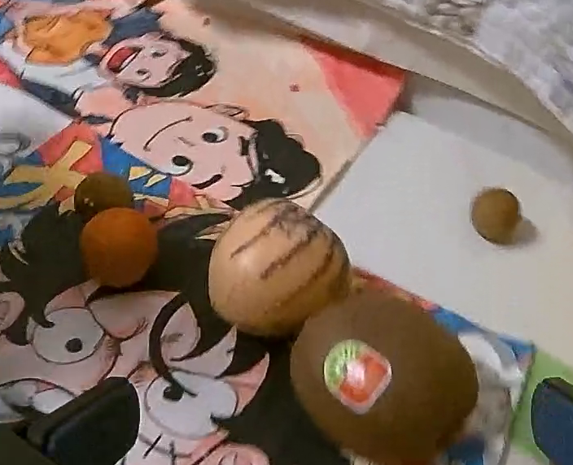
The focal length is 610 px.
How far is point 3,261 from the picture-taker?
0.839 feet

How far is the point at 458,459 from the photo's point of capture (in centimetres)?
21.0

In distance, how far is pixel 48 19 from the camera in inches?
16.45

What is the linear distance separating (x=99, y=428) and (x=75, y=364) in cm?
13.3

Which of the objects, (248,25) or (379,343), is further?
(248,25)

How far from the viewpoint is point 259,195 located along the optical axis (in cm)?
31.2

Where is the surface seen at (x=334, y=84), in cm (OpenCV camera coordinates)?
(3.1, -9.7, 39.1)

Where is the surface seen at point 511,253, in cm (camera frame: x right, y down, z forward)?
(11.9, 1.1, 30.7)

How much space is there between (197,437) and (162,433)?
13 millimetres

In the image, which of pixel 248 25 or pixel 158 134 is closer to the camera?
pixel 158 134

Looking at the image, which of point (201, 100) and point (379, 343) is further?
point (201, 100)

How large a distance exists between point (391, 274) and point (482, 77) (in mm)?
147

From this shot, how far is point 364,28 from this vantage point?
0.362 metres

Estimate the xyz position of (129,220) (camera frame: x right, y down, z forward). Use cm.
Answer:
(-6.5, -0.5, 24.7)

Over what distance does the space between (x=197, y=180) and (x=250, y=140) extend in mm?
48

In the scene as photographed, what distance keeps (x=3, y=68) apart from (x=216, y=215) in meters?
0.200

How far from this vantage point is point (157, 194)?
30.0cm

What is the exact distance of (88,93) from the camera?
1.181 feet

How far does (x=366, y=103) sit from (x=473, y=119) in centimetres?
6.9

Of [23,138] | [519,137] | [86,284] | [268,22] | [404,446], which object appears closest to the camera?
[404,446]

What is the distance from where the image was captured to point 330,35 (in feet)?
1.234

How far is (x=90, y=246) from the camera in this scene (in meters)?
0.245

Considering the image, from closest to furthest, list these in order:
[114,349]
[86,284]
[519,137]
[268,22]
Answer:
1. [114,349]
2. [86,284]
3. [519,137]
4. [268,22]
